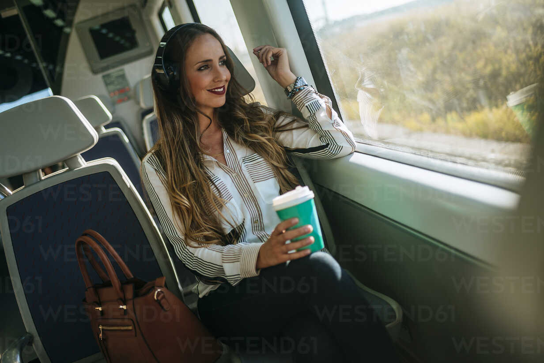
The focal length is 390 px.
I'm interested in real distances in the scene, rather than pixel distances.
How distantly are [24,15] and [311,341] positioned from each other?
5.24m

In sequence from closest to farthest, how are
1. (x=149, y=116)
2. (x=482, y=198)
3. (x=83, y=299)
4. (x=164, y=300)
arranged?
1. (x=482, y=198)
2. (x=164, y=300)
3. (x=83, y=299)
4. (x=149, y=116)

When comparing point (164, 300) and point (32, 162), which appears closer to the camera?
point (164, 300)

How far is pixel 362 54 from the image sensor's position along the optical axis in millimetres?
1335

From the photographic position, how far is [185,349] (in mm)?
1066

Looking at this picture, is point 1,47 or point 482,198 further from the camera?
point 1,47

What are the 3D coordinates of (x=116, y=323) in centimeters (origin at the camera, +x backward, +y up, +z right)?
(-105, -38, -42)

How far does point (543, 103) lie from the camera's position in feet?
2.04

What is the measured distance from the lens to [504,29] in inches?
33.1

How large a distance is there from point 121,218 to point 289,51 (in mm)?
920

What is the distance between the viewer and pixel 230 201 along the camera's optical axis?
4.25ft

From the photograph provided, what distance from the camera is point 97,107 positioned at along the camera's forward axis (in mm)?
2732

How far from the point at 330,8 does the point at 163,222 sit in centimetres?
96

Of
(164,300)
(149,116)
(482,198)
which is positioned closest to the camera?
(482,198)

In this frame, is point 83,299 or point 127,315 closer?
point 127,315

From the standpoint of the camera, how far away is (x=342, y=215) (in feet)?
5.01

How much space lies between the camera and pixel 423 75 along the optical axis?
3.55 feet

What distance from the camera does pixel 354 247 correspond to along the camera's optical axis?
1.55m

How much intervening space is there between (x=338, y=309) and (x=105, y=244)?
2.14 feet

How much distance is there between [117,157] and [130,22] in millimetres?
2799

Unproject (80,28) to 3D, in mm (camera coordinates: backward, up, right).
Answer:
(-4684, 1815, -2277)

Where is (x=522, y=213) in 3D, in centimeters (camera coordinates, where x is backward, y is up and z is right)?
(-73, -6, 47)

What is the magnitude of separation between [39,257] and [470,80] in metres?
1.43
